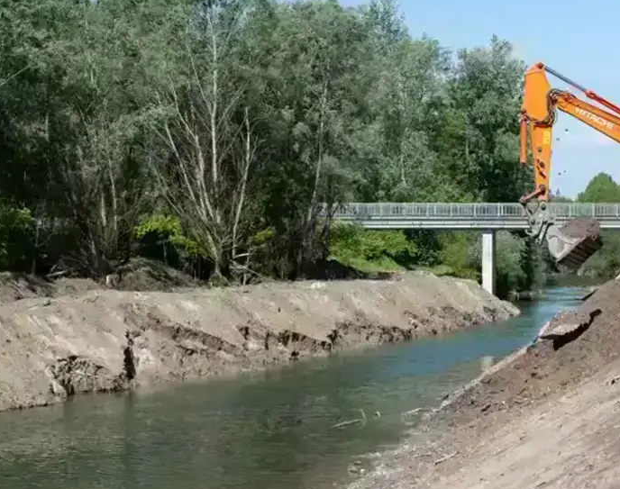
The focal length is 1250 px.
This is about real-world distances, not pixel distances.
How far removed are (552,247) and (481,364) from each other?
13.9 m

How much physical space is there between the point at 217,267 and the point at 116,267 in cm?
484

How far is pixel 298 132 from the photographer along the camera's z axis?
61.5 metres

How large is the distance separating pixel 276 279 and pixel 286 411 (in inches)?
1193

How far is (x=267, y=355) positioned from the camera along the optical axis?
150ft

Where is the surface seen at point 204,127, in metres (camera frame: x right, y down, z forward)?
(-4.81, -5.37, 58.31)

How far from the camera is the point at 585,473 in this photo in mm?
15240

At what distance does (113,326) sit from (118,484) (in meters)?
17.3

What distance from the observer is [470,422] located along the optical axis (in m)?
27.5

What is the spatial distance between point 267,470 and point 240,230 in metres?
36.2

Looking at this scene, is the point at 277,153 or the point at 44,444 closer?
the point at 44,444

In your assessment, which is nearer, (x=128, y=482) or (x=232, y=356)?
(x=128, y=482)

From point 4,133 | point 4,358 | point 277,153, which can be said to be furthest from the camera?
point 277,153

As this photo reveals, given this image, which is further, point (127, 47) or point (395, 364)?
point (127, 47)

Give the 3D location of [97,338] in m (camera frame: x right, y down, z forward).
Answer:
(-6.41, 2.86, 39.08)

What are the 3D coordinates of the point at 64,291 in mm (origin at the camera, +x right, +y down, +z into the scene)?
(-9630, 1855, 50839)

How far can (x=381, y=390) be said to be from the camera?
1445 inches

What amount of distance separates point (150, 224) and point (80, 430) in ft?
109

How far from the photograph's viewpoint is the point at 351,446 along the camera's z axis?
26.9 meters

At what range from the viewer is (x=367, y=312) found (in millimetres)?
55484

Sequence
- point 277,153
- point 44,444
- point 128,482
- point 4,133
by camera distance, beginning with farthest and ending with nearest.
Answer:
point 277,153, point 4,133, point 44,444, point 128,482

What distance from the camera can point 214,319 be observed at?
149 ft

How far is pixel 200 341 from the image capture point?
4315cm
